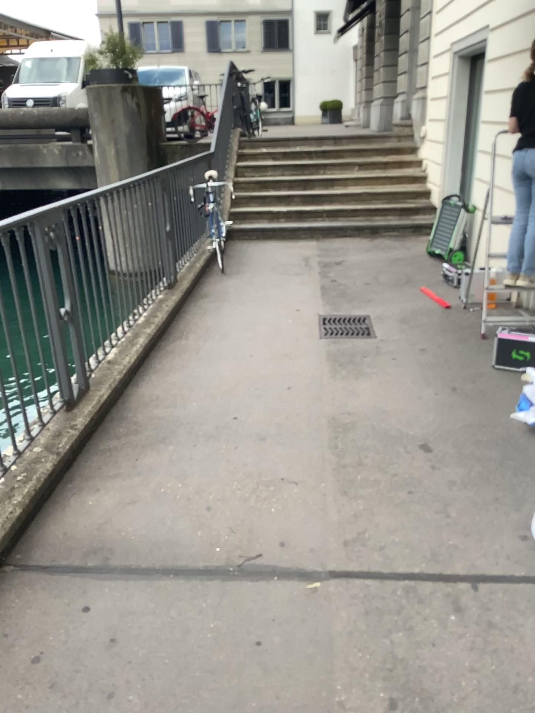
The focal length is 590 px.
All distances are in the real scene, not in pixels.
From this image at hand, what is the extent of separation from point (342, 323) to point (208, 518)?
2.54 metres

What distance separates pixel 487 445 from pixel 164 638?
1.80 meters

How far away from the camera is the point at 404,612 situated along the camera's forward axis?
1.91 metres

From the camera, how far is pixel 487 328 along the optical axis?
426cm

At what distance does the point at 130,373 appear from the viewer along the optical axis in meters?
3.86

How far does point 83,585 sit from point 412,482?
1.42m

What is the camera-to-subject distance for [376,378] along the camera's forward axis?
3.65 meters

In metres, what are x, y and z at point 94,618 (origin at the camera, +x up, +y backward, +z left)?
(-0.88, -1.92, 0.56)

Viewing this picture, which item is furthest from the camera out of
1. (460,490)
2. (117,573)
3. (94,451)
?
(94,451)

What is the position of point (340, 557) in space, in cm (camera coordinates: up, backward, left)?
(-77, -216, -27)

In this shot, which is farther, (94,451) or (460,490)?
(94,451)

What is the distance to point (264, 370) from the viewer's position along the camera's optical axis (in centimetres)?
382

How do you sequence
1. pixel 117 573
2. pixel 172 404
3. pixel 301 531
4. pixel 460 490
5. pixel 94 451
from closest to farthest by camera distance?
pixel 117 573 → pixel 301 531 → pixel 460 490 → pixel 94 451 → pixel 172 404

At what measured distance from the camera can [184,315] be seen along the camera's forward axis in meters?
4.96

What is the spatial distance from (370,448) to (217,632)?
129cm

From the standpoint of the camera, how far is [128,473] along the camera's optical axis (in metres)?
2.72

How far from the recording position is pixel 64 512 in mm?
2434

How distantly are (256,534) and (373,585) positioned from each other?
497 mm

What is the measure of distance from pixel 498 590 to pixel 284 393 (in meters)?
1.76

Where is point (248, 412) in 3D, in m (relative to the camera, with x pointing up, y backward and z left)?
(-0.36, -3.28, 0.10)

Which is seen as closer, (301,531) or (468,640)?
(468,640)

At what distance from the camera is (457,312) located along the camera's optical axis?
4.85 m
